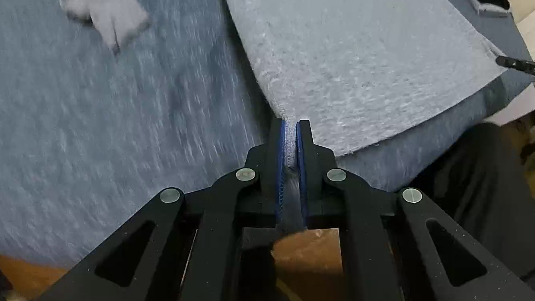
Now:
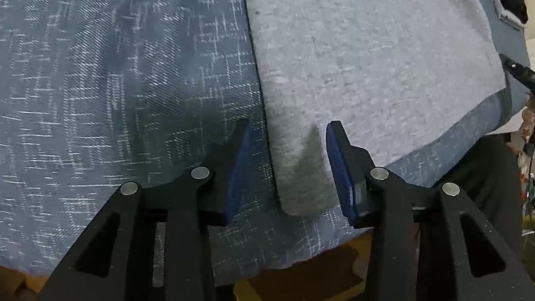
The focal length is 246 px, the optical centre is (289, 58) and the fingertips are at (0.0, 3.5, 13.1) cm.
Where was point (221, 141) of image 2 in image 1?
[258, 145]
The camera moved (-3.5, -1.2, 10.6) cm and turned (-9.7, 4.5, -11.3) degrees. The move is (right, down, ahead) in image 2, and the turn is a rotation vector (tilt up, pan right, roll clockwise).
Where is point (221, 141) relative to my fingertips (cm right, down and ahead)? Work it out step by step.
Match in image 1: (258, 145)
Lens distortion: small
With the camera's turn undone = (258, 145) rotated by (9.7, -4.5, 11.3) degrees = (228, 92)
Parallax in y = 92 − 141 = -49 px
Pixels from centre = 92 − 58 = 34 px
Depth = (focal length × move down − pixels from centre × move ahead) ÷ parallax = (246 × (-1.2) − 34 × 10.6) ÷ (-49) = (-295.2 − 360.4) ÷ (-49) = -655.6 ÷ (-49) = 13.4 cm
Right of the camera ≈ -4.0 cm
Down from the camera ≈ 4.9 cm
Offset = (right, down, depth) − fingertips = (-4.0, 4.9, 13.4) − (0.0, 3.5, 13.1) = (-4.0, 1.4, 0.3) cm
Between the fingers? maybe
